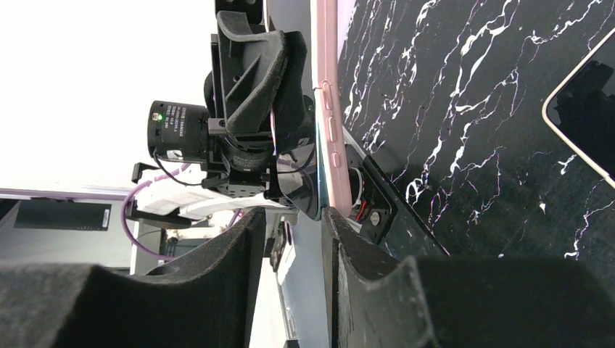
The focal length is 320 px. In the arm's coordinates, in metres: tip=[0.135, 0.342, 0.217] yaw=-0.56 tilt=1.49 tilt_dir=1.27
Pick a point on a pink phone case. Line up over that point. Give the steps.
Pink phone case: pixel (340, 173)
Going straight down, the gripper lands at: (582, 239)
Gap right in the image ~ 0.006 m (as if seen from straight overhead; perspective puts the point's pixel left of the landing spot)
Gap up in the image ~ 0.022 m
Image right, in the arm's axes = (cos(yaw), sin(yaw)) = (cos(-0.56), sin(-0.56)) = (0.847, -0.531)
Image up, in the arm's axes = (-sin(yaw), cos(yaw)) = (0.531, 0.847)
Move = gap right * image right + gap up * image up = 0.006 * (0.847, -0.531) + 0.022 * (0.531, 0.847) = (0.017, 0.015) m
New position = tip + move = (0.135, 0.342) + (0.017, 0.015) = (0.152, 0.357) m
Distance to move = sqrt(0.017**2 + 0.015**2) = 0.023 m
Lined up before the move (within 0.02 m)? 0.023 >= 0.02, so no
